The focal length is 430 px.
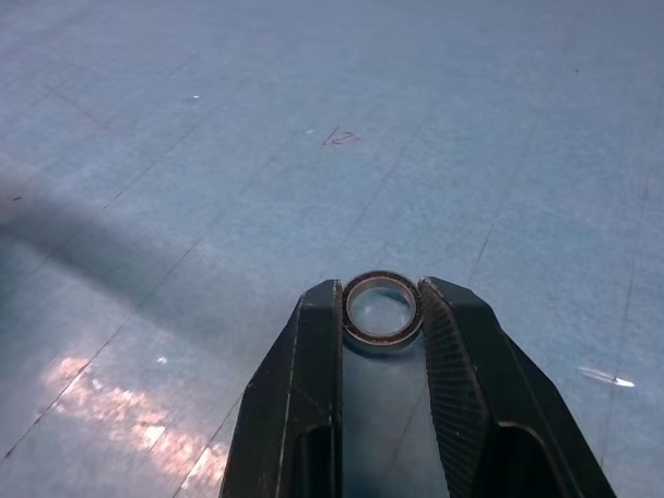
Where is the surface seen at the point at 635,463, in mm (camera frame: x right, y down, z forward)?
(63, 44, 89)

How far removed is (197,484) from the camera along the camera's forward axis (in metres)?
0.09

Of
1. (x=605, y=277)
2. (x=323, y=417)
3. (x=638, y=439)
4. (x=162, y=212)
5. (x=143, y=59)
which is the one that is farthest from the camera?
(x=143, y=59)

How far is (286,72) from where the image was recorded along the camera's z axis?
0.608 ft

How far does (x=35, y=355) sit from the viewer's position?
0.11 metres

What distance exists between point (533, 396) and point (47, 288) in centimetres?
13.1

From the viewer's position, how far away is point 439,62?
0.605ft

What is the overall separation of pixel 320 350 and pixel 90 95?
17.5 cm

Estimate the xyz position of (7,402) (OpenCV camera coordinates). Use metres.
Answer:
(-0.081, 0.038, 0.106)

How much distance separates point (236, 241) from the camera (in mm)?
132

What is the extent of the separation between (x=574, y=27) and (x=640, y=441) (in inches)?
7.33

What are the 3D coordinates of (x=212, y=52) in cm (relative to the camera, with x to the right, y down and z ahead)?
(-5.6, -9.2, 19.9)

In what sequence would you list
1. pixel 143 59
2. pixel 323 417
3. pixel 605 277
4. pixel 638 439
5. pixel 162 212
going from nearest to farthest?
pixel 323 417
pixel 638 439
pixel 605 277
pixel 162 212
pixel 143 59

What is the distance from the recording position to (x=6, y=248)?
0.446 feet

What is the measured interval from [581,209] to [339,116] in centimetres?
9.0

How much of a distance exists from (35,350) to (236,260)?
5.8cm

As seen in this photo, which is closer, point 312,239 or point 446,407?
point 446,407

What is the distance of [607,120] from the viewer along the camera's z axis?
157 mm

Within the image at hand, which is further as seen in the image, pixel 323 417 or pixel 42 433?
pixel 42 433

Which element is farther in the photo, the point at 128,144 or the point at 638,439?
the point at 128,144

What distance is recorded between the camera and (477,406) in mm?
65

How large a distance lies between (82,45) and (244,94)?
0.10m

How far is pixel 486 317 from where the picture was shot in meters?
0.08
